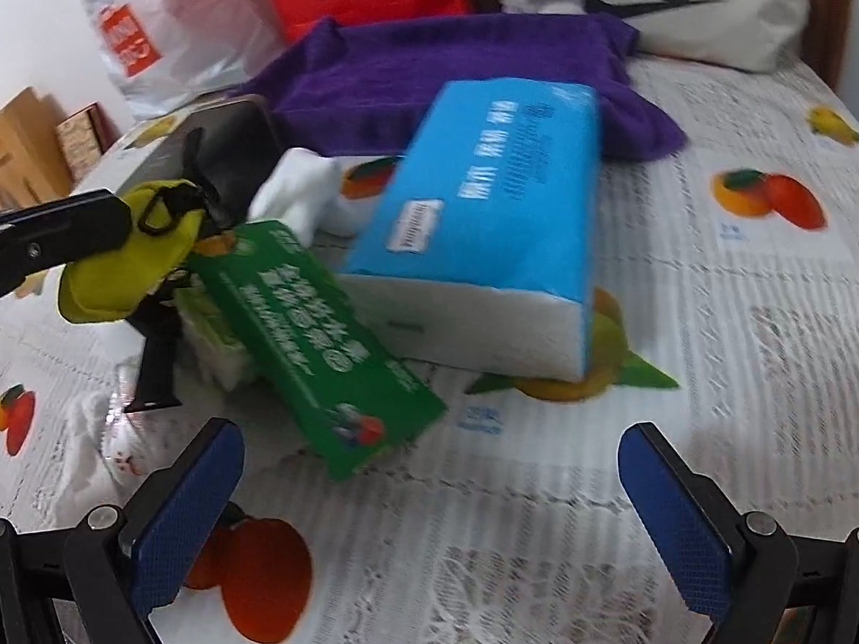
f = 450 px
For the purple towel and the green packet at (353,400), whose distance to the camera is larger? Reply in plain English. Of the purple towel and the green packet at (353,400), the one farther from the camera is the purple towel.
How wide should I open the fingers to get around the blue tissue pack? A rough figure will do. Reply in plain English. Side to side, the width of the blue tissue pack is about 0.08 m.
